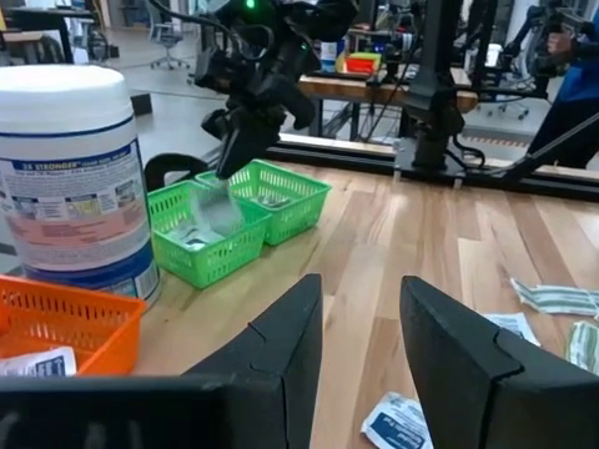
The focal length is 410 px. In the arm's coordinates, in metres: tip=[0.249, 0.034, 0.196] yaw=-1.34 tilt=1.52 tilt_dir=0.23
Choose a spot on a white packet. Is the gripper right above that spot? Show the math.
White packet: pixel (394, 429)
Going straight down, the gripper lands: below the picture
Offset right in the picture ≈ 0.048 m
Offset up in the picture ≈ 0.120 m
Picture right, in the arm's axes = (cos(yaw), sin(yaw)) = (cos(-1.34), sin(-1.34)) = (0.229, -0.973)
Picture up, in the arm's axes = (-sin(yaw), cos(yaw)) = (0.973, 0.229)
Move = offset right · picture right + offset up · picture up = 0.048 · (0.229, -0.973) + 0.120 · (0.973, 0.229) = (0.128, -0.019) m
Target = tip + move = (0.249, 0.034) + (0.128, -0.019) = (0.377, 0.015) m
Distance to move = √(0.128² + (-0.019)²) = 0.129 m
Lined up (within 0.02 m)? 0.129 ≥ 0.02, so no
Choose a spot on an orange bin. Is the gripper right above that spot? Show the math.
Orange bin: pixel (6, 317)
Going straight down, the gripper lands: below the picture
Offset right in the picture ≈ -0.280 m
Offset up in the picture ≈ 0.192 m
Picture right, in the arm's axes = (cos(yaw), sin(yaw)) = (cos(-1.34), sin(-1.34)) = (0.229, -0.973)
Picture up, in the arm's axes = (-sin(yaw), cos(yaw)) = (0.973, 0.229)
Move = offset right · picture right + offset up · picture up = -0.280 · (0.229, -0.973) + 0.192 · (0.973, 0.229) = (0.123, 0.316) m
Target = tip + move = (0.249, 0.034) + (0.123, 0.316) = (0.372, 0.350) m
Distance to move = √(0.123² + 0.316²) = 0.339 m
Lined up (within 0.02 m)? 0.339 ≥ 0.02, so no
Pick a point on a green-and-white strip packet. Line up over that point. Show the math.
Green-and-white strip packet: pixel (588, 343)
Going straight down, the gripper lands: below the picture
Offset right in the picture ≈ 0.244 m
Offset up in the picture ≈ 0.216 m
Picture right, in the arm's axes = (cos(yaw), sin(yaw)) = (cos(-1.34), sin(-1.34)) = (0.229, -0.973)
Picture up, in the arm's axes = (-sin(yaw), cos(yaw)) = (0.973, 0.229)
Move = offset right · picture right + offset up · picture up = 0.244 · (0.229, -0.973) + 0.216 · (0.973, 0.229) = (0.266, -0.188) m
Target = tip + move = (0.249, 0.034) + (0.266, -0.188) = (0.515, -0.154) m
Distance to move = √(0.266² + (-0.188)²) = 0.326 m
Lined up before moving (within 0.02 m)? 0.326 ≥ 0.02, so no
